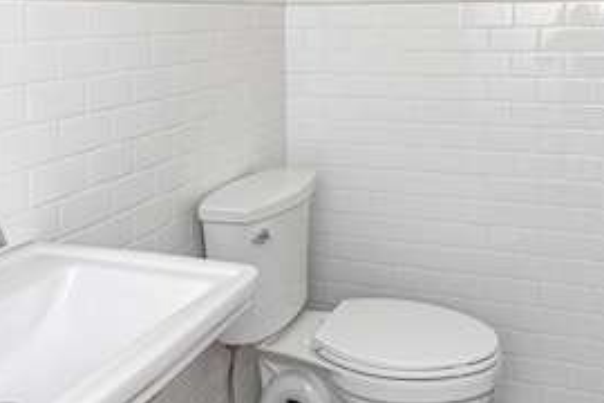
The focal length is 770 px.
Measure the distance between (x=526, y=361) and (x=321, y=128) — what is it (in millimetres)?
999

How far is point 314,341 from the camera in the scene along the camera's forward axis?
6.54 ft

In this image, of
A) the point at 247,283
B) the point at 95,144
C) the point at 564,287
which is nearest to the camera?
the point at 247,283

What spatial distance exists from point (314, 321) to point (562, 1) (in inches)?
47.0

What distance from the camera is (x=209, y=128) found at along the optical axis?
6.88 ft

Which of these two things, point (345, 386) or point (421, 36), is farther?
point (421, 36)

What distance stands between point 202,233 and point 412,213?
762 millimetres

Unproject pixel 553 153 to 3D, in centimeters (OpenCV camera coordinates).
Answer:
(77, -15, 229)

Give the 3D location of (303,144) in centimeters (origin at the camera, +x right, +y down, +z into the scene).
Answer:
(1, -19, 258)

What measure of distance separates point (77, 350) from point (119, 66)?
0.70 meters

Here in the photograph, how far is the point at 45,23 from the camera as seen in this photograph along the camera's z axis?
1495 millimetres

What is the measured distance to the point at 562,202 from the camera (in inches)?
90.8

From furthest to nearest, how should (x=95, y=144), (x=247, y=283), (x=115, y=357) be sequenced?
(x=95, y=144) > (x=247, y=283) > (x=115, y=357)

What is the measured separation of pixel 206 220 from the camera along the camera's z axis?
1.95m

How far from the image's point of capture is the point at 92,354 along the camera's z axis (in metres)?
1.23

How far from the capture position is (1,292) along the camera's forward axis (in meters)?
1.27

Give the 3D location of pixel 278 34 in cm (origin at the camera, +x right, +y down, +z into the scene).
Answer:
(-7, -55, 250)

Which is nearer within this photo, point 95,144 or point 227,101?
point 95,144

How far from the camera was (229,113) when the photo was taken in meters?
2.20

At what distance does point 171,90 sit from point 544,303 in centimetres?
131

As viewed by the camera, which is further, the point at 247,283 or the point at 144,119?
the point at 144,119

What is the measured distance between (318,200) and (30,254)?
1296 mm

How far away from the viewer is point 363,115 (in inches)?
98.5
